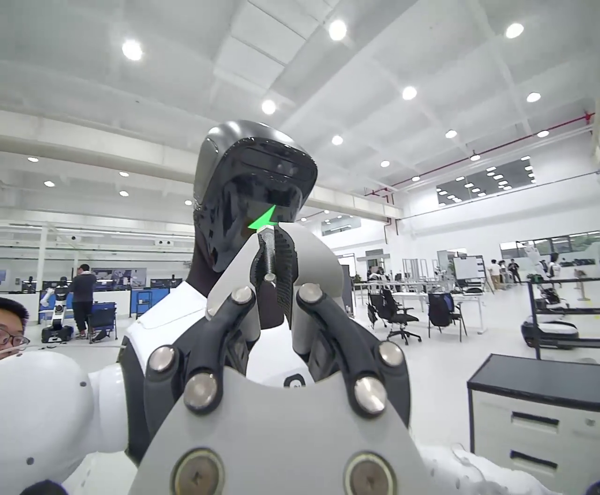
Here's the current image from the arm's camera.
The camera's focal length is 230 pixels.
Operator: Determine whether the surface at (165, 29) is located at a distance greater than 100 centimeters from the camera. Return a boolean.
Robot: True
Operator: how far is the surface at (247, 385) from the surface at (512, 237) in real life
Report lengths in cm. Round it. Number only.
Robot: 764
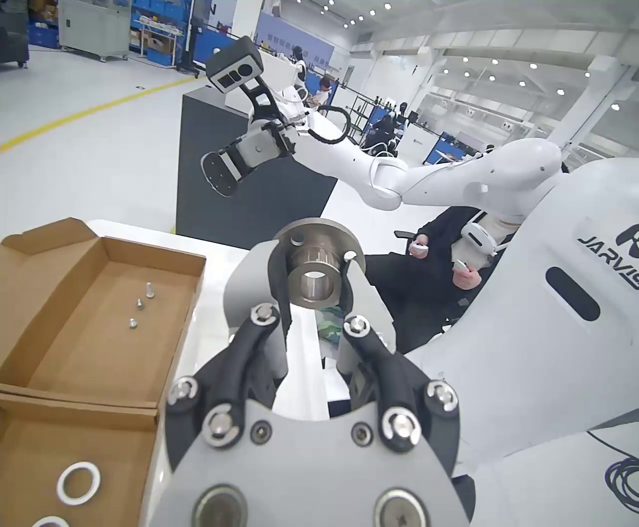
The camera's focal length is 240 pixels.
Operator: Determine whether the surface at (313, 337) is located at a distance greater than 110 centimeters from the camera. Return a boolean.
Robot: False
Operator: how far is the surface at (412, 190) from the surface at (399, 160) in real life
Report lengths in cm. Round it. Number only.
Robot: 9
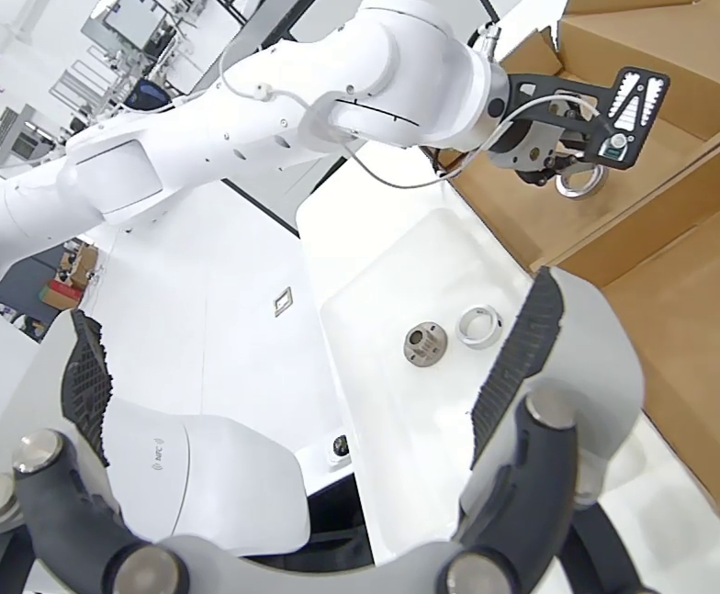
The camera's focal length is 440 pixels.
Operator: Determine whether the surface at (360, 42) is located at a distance greater than 10 centimeters from the camera. Return a boolean.
Robot: True
Operator: how far is the surface at (360, 42) from the surface at (337, 309) in real life
Report lengths in cm. Round it. Number only.
Robot: 35
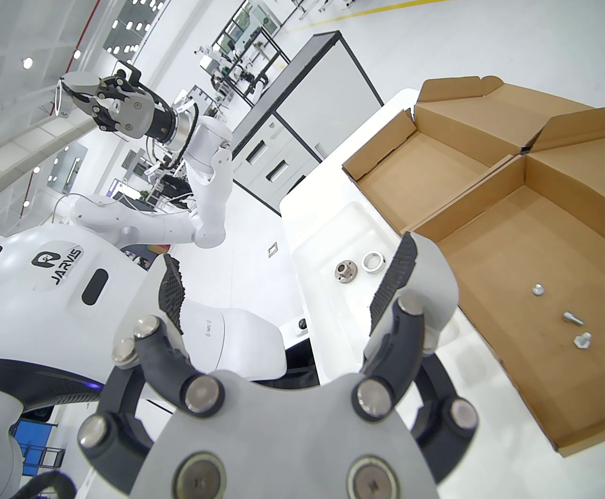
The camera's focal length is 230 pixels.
Operator: Determine whether the surface at (255, 263) is located at a distance greater than 160 centimeters from the camera. Return a boolean.
Robot: True
Operator: how far is the surface at (236, 329) from the surface at (82, 135) in real life
Report lengths in cm. Round it. Number only.
Robot: 664
